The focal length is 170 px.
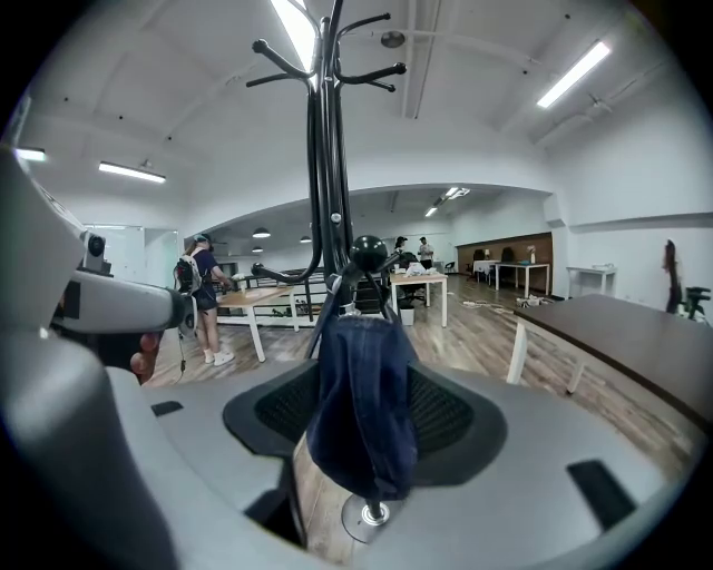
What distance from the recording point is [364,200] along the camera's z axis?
5.135 m

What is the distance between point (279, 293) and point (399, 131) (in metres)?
3.100

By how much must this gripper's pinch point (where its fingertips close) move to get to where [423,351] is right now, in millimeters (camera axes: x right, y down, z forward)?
(774, 768, 1728)

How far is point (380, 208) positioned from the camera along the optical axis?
5.212 metres

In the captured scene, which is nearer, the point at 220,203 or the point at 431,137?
the point at 431,137

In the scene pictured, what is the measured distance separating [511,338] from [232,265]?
7183mm

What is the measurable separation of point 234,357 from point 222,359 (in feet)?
0.531

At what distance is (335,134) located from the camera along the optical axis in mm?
181

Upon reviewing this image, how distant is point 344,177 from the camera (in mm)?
196

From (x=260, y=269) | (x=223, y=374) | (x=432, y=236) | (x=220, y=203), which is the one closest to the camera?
(x=260, y=269)

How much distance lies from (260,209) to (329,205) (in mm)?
3124

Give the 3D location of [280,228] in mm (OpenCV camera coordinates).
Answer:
(-2222, -1502, 4360)

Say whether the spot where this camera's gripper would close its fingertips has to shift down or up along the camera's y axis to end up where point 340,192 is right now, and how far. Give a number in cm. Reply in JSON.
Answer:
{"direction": "up", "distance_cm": 16.4}

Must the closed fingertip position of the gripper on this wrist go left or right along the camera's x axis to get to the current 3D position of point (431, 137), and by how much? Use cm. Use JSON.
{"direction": "right", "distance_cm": 115.8}

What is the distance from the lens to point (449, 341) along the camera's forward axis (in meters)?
1.974

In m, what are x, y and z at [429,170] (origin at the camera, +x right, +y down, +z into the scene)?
(1.075, -1.701, 2.185)

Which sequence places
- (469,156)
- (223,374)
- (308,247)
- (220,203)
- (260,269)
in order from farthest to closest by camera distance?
1. (308,247)
2. (220,203)
3. (469,156)
4. (223,374)
5. (260,269)

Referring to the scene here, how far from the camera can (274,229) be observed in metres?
4.393

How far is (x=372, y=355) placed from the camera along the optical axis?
0.084m

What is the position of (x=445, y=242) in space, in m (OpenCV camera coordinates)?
(2.924, -1.359, 5.275)

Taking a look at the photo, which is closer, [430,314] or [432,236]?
[430,314]

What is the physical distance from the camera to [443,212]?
16.497 feet

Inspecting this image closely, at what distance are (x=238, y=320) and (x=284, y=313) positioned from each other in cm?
109.4

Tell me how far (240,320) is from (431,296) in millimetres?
4541

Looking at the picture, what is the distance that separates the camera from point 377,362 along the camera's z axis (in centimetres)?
8.3

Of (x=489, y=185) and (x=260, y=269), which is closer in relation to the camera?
(x=260, y=269)

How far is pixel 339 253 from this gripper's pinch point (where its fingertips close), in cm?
12.7
